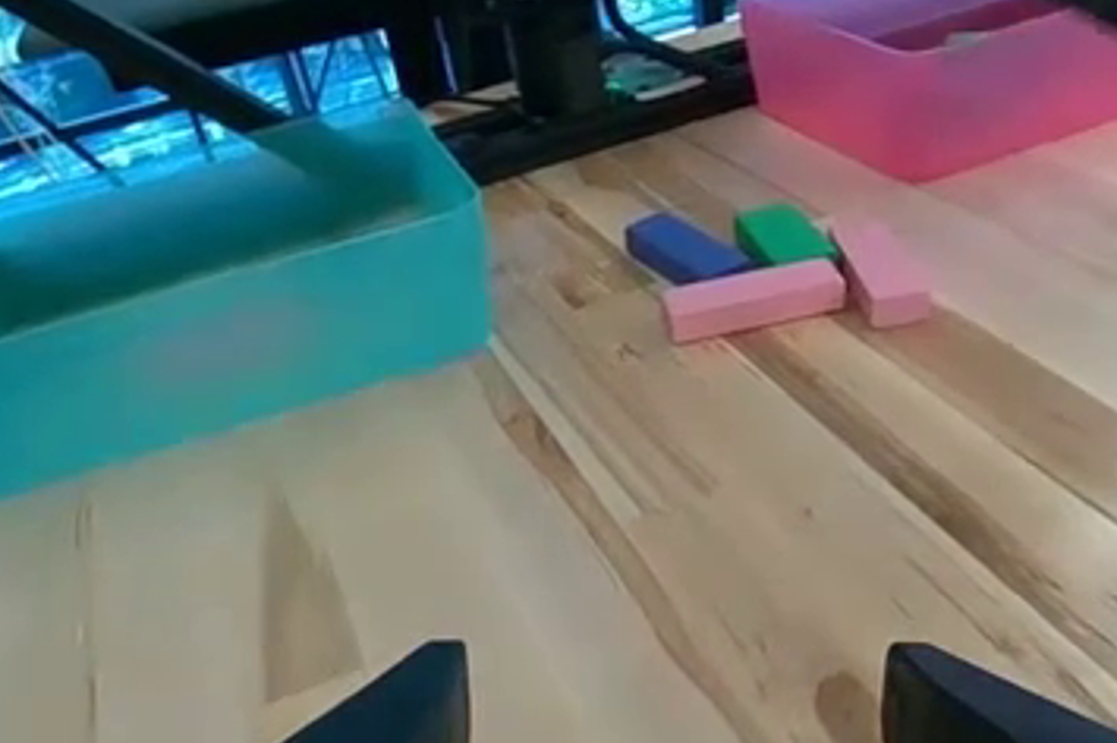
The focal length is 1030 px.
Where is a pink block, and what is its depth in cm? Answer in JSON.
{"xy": [785, 291], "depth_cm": 43.0}
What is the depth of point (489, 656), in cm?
31.0
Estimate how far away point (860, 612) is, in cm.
30.1
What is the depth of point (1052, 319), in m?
0.407
